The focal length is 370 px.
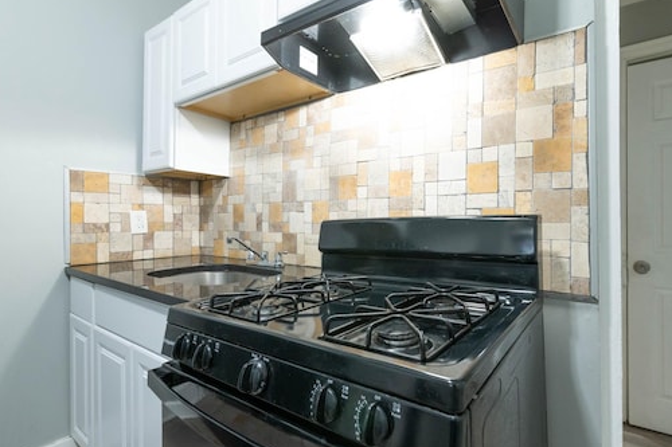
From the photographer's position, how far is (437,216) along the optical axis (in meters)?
1.15

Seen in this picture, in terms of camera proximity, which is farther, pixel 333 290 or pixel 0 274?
pixel 0 274

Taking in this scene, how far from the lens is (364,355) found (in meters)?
0.58

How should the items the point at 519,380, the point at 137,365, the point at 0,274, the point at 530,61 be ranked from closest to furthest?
the point at 519,380
the point at 530,61
the point at 137,365
the point at 0,274

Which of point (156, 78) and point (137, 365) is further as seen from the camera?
point (156, 78)

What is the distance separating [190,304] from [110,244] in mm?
1246

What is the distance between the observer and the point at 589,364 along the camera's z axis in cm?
95

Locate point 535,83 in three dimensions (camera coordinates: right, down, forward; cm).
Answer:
(58, -40, 104)

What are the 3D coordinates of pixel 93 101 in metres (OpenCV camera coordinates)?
(-1.20, -0.61, 1.97)

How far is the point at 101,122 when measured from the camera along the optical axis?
6.55 feet

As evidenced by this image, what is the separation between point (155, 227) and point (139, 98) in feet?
2.31

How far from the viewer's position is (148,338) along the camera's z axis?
1273 millimetres

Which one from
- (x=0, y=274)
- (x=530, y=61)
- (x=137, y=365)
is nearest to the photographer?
(x=530, y=61)

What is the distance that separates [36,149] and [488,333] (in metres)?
2.06

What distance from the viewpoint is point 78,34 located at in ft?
6.30

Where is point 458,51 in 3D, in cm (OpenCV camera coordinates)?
(40, -56, 118)

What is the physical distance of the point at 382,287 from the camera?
3.80 feet

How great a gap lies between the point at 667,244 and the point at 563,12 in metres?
1.61

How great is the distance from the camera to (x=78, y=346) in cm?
177

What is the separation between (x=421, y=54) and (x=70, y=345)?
2.01 meters

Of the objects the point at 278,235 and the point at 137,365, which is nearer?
the point at 137,365

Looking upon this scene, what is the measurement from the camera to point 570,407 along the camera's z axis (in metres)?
0.97

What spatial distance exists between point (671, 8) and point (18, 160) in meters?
3.26
